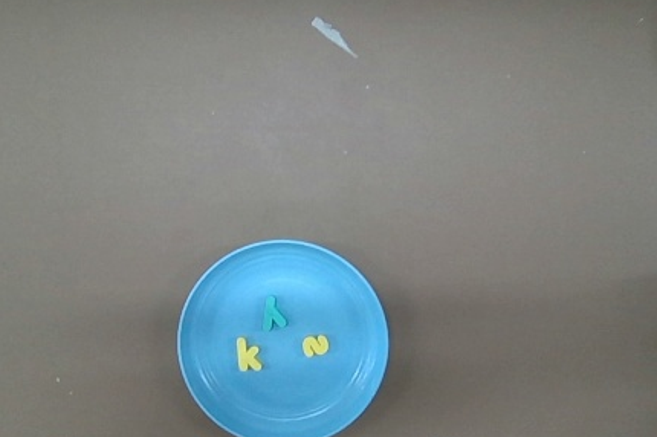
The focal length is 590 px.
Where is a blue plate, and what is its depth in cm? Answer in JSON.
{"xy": [297, 401], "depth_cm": 57.5}
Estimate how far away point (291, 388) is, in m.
0.575
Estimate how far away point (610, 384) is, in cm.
58.1
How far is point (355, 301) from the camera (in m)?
0.569
